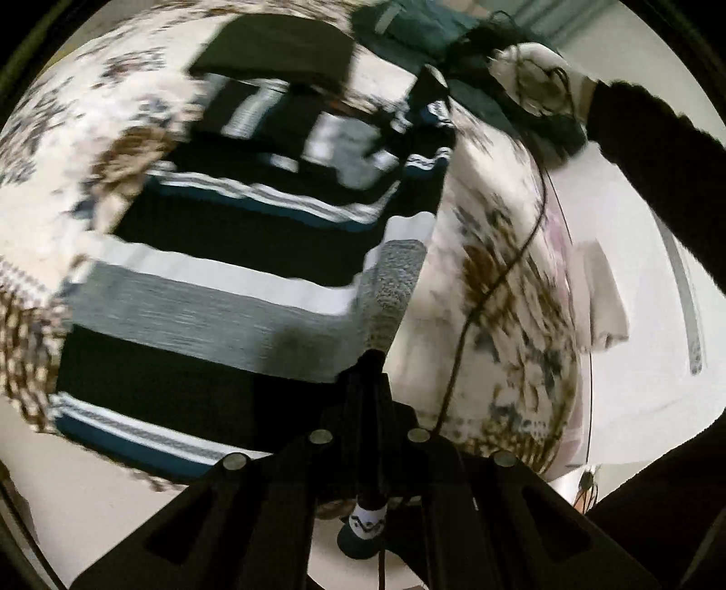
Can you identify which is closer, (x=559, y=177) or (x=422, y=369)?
(x=422, y=369)

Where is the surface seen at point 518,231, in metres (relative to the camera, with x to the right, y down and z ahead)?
(0.343, -0.165, 0.533)

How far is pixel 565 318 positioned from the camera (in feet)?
1.729

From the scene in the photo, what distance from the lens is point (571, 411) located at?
0.459m

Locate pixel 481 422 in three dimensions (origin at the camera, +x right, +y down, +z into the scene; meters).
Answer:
(0.170, 0.167, 0.354)

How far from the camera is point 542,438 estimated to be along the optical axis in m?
0.401

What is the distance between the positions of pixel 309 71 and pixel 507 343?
0.575 m

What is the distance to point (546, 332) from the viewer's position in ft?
1.556

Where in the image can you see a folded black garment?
[277, 49]

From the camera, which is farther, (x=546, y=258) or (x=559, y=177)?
(x=559, y=177)

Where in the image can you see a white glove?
(536, 76)

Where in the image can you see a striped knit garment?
(218, 272)

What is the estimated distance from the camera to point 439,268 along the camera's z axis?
1.313 ft

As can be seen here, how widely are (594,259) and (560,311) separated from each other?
21.9 centimetres

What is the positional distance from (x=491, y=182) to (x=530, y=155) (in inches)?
15.61

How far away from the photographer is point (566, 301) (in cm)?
54.9

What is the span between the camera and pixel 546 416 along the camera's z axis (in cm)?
41.7

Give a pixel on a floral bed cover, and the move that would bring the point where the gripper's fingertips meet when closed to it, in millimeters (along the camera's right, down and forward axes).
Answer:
[507,290], offset (260, -63, 325)

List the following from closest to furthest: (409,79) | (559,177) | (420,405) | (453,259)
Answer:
(420,405), (453,259), (409,79), (559,177)

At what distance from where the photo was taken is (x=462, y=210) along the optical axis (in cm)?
46.6

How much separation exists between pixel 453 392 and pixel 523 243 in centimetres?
38.5
